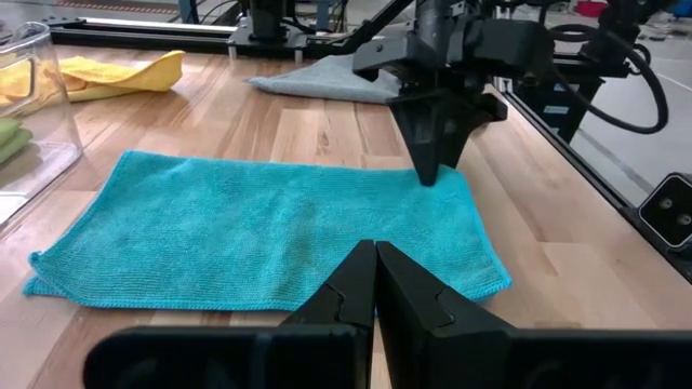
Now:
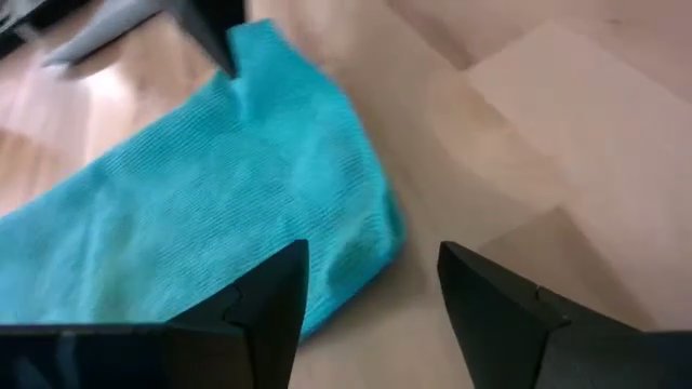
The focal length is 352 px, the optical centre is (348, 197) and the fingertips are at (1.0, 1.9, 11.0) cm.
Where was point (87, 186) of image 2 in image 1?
[285, 173]
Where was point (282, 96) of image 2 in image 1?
[441, 198]
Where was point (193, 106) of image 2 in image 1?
[383, 172]
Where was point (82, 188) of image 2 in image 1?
[281, 173]
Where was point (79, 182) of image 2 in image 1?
[280, 169]
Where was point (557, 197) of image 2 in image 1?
[577, 317]
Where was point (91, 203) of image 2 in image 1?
[284, 184]
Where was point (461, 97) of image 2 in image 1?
[536, 253]
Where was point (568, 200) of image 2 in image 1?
[582, 321]
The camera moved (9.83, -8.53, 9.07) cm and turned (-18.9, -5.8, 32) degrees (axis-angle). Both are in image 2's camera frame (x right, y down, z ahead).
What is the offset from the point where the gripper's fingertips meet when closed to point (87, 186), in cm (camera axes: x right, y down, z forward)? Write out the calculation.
In image 1: (285, 173)
Lens distortion: small
With the camera's turn undone = (285, 173) rotated by (18.9, 5.8, -32) degrees = (281, 87)
Disparity in x = 281 - 87 = 194 px
Pixels from centre = 281 - 348 = -67 px
Depth = (focal length * move right - pixels from centre * move ahead) / disparity = (352 * 9.83 - (-67) * 9.07) / 194 = (3460.16 - (-607.69)) / 194 = 4067.85 / 194 = 21.0 cm
Right of the camera ~ -15.9 cm
Down from the camera ~ -0.7 cm
Offset = (right, down, depth) - fingertips = (-15.9, -0.7, 21.0) - (1.0, 1.9, 11.0) = (-16.9, -2.6, 10.0) cm
Is that point where the fingertips would close? no
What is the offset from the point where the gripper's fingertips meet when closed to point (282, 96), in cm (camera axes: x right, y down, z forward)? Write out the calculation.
In image 1: (441, 198)
Lens distortion: small
With the camera's turn undone = (441, 198) rotated by (18.9, 5.8, -32) degrees = (438, 14)
Disparity in x = 438 - 282 = 156 px
Pixels from centre = 438 - 348 = 90 px
Depth = (focal length * move right - pixels from centre * move ahead) / disparity = (352 * 9.83 - 90 * 9.07) / 156 = (3460.16 - 816.3) / 156 = 2643.86 / 156 = 16.9 cm
Right of the camera = (x - centre x) * depth / focal length = (282 - 348) * 16.9 / 352 = -3.2 cm
Down from the camera = (y - centre y) * depth / focal length = (96 - 197) * 16.9 / 352 = -4.8 cm
Offset = (right, down, depth) - fingertips = (-3.2, -4.8, 16.9) - (1.0, 1.9, 11.0) = (-4.2, -6.7, 5.9) cm
Is that point where the fingertips would close? no
